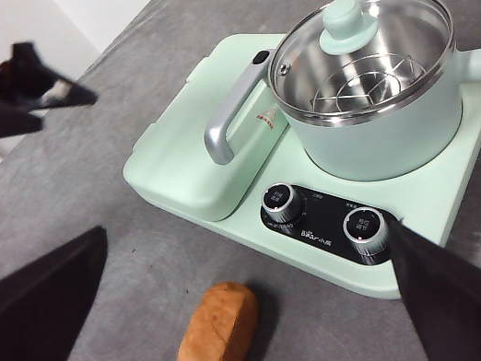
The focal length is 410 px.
Projected onto the approach axis, the distance from the fingertips to the lid near (366, 54) comes to 252 mm.
To line the gripper up with the lid near (366, 54), it should move 100 mm to the right and 11 mm up.
